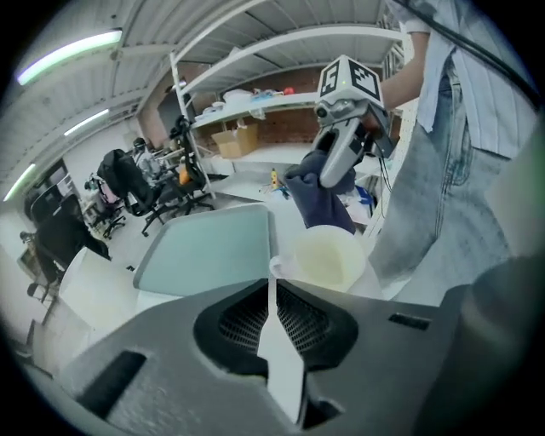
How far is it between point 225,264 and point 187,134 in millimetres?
1560

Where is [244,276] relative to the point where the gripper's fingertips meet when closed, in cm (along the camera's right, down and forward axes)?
(-5.6, 5.3, 10.6)

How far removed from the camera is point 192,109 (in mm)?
1169

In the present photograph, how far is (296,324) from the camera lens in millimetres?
74

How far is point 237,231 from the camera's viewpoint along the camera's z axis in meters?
0.305

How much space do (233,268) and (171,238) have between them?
0.230 m

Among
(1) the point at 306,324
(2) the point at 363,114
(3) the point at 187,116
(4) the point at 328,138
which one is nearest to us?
(1) the point at 306,324

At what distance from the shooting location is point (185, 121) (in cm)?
103.4

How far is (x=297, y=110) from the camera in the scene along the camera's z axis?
1157 millimetres

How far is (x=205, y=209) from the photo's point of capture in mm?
1606

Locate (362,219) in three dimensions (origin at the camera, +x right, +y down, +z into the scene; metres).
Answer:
(0.817, 0.019, 1.027)

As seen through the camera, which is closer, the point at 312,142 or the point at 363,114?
the point at 363,114

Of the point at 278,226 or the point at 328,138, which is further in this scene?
the point at 278,226

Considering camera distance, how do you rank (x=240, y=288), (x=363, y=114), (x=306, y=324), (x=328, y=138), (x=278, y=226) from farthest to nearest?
(x=278, y=226), (x=328, y=138), (x=363, y=114), (x=240, y=288), (x=306, y=324)

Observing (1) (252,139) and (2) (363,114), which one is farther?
(1) (252,139)

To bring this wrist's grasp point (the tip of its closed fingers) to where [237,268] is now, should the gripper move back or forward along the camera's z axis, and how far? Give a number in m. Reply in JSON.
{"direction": "forward", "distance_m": 0.120}

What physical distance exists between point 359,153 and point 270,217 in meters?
0.239

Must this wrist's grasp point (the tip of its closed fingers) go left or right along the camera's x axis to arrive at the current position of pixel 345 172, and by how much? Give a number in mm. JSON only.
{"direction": "right", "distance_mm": 91}

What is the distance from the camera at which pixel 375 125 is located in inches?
4.65

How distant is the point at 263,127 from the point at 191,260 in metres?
1.727

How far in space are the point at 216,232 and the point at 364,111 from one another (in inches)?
14.31

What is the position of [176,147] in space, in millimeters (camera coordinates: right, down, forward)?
(-2006, -1466, 2153)

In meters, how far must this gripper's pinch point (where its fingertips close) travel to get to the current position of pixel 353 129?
0.189

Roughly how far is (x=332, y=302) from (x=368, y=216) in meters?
1.308

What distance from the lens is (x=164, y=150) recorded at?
84.10 inches

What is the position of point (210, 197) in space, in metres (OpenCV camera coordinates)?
(-0.922, -0.303, 1.823)

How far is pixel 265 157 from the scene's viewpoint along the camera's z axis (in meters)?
0.994
